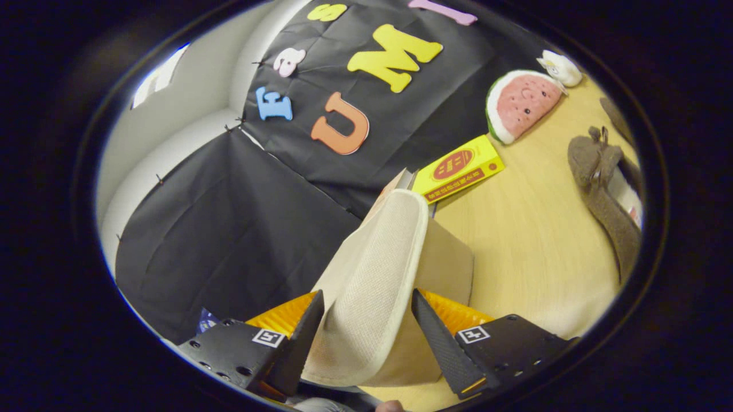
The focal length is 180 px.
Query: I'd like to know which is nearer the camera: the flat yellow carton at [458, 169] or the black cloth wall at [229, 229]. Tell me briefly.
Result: The flat yellow carton, by the look of it.
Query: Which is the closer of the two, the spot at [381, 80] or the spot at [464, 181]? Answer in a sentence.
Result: The spot at [464, 181] is in front.
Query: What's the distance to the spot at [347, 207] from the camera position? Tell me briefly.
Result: 114.4 centimeters from the camera.
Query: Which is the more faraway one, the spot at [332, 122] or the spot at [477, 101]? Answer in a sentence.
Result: The spot at [332, 122] sits farther back.
